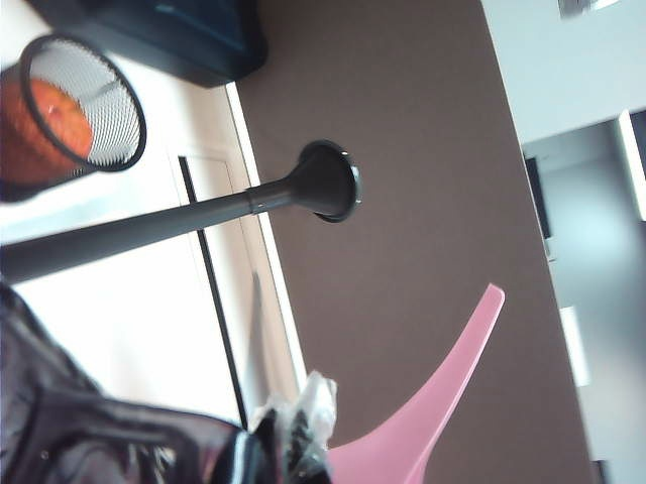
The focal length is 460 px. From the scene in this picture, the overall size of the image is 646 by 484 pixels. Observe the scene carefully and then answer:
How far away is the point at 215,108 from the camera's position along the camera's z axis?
23.51 inches

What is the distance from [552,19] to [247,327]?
2040 mm

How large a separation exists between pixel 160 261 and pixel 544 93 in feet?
6.970

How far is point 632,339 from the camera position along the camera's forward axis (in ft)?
12.063

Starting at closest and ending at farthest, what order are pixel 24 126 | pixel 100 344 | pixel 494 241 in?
pixel 24 126 → pixel 100 344 → pixel 494 241

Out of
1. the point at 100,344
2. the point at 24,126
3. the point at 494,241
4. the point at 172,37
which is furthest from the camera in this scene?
the point at 494,241

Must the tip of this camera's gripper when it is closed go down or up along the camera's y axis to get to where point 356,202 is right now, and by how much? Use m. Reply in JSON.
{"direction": "up", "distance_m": 0.061}

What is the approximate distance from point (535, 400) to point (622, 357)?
3.922 metres

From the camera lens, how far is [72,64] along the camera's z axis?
11.66 inches

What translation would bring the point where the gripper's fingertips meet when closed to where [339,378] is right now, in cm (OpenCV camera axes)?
(2.3, 14.5, 51.1)

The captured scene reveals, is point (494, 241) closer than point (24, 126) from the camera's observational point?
No

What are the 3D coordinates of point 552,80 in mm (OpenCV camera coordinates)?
(998, -716, 2058)

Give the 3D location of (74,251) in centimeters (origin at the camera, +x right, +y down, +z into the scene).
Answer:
(-12.1, 0.5, 22.0)

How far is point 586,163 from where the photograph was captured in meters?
3.775

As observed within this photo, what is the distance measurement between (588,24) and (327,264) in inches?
76.77

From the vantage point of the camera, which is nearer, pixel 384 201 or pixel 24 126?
pixel 24 126

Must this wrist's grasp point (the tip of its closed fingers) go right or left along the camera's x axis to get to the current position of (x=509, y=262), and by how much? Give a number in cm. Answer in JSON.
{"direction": "right", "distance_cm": 20.8}

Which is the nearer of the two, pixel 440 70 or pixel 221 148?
pixel 440 70

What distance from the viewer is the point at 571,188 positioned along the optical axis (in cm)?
381.9

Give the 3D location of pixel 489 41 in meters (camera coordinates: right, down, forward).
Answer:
(0.171, -0.212, 0.493)

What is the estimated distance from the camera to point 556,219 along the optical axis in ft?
12.672

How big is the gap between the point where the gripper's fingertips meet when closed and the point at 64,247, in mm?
170

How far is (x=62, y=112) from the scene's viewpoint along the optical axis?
0.294 m

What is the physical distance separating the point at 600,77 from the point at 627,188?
2078 mm

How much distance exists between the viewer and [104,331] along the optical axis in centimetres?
36.3

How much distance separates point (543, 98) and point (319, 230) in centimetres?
190.9

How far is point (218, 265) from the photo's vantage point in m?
0.516
